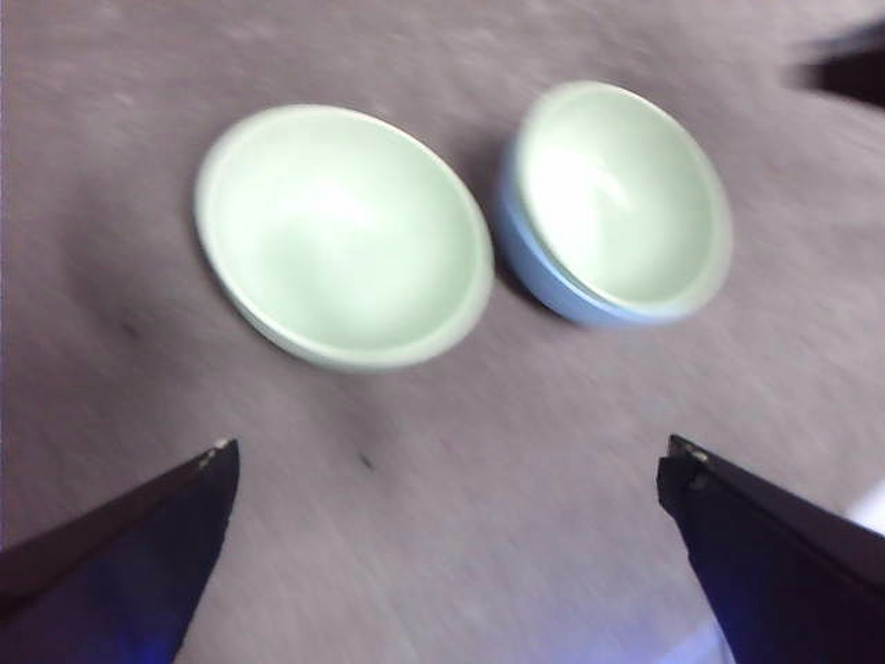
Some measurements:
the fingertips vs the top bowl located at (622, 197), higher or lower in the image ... lower
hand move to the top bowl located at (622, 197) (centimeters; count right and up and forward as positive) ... (+11.5, +0.9, +31.5)
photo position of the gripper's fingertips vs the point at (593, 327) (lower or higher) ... lower
